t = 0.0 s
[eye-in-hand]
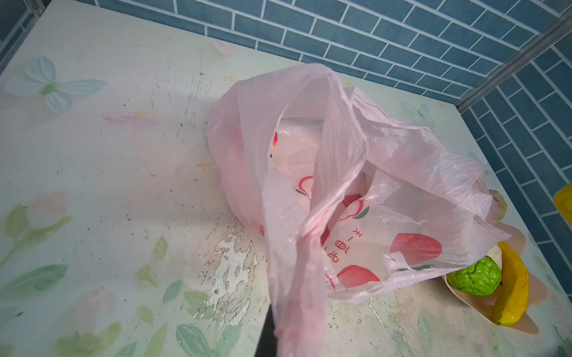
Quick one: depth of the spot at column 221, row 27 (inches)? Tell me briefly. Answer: Looks like 19.1 in.
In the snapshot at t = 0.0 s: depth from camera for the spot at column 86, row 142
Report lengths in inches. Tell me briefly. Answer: 11.7 in or so.
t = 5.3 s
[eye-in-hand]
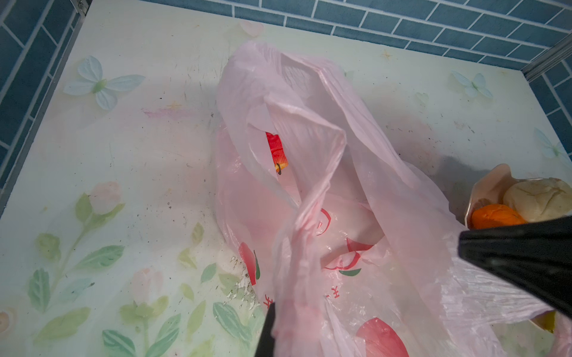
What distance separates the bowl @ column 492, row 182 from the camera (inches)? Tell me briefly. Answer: Somewhere near 13.7 in.
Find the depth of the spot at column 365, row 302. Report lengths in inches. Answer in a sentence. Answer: I'd estimate 11.5 in.
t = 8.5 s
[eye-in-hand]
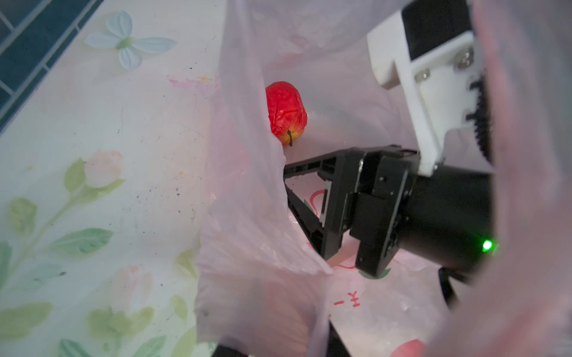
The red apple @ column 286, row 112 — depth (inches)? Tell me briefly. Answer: Depth: 8.8 in.
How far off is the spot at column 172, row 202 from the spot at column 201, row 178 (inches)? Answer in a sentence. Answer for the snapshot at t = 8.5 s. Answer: It comes to 1.7 in.
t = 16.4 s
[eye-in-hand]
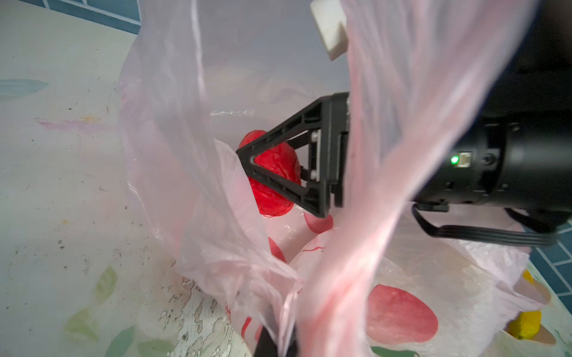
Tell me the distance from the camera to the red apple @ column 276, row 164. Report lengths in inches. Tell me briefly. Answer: Somewhere near 6.2 in.
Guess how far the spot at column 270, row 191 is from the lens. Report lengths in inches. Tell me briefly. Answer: 6.2 in, roughly.
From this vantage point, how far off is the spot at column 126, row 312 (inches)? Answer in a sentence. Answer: I'd estimate 7.7 in.
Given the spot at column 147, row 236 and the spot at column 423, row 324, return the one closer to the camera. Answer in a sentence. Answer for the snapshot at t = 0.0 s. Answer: Pretty sure it's the spot at column 147, row 236.
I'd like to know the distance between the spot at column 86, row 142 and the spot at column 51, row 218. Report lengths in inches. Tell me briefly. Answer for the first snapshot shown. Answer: Just about 4.4 in.
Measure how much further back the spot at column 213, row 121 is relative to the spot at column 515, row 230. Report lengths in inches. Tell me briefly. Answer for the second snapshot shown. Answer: By about 10.6 in.
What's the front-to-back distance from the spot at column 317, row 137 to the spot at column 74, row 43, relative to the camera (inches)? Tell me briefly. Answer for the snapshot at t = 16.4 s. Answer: Estimated 9.1 in.
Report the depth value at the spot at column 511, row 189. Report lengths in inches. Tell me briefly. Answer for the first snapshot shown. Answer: About 24.2 in from the camera.
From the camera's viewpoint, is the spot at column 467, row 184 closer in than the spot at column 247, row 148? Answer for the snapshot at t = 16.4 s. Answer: Yep.
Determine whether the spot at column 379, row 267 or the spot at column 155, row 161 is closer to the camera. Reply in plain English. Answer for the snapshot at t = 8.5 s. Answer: The spot at column 379, row 267, by the look of it.
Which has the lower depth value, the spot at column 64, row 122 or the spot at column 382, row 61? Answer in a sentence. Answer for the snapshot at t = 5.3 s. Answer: It's the spot at column 64, row 122.
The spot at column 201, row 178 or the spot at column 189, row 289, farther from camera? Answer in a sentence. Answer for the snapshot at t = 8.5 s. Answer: The spot at column 201, row 178 is more distant.
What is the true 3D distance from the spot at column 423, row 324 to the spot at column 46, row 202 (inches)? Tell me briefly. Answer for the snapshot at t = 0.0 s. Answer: ~22.7 in
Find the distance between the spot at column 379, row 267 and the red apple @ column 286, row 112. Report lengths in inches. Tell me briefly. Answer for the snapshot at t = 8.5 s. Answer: About 6.8 in apart.
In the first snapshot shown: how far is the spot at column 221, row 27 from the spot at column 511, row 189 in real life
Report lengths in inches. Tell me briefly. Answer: 36.9 in or so.
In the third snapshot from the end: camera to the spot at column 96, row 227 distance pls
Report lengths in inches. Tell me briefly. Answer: Looks like 10.9 in.
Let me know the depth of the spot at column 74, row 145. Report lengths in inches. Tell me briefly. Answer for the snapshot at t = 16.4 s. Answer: Depth: 10.2 in.
